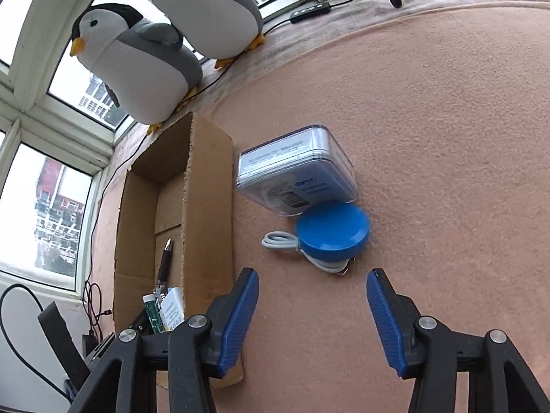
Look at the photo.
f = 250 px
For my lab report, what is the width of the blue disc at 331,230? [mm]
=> 48 millimetres
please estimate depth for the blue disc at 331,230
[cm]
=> 16.5 centimetres
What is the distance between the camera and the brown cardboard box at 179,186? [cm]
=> 29.8 centimetres
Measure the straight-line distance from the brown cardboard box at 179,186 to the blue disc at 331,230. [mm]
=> 235 millimetres
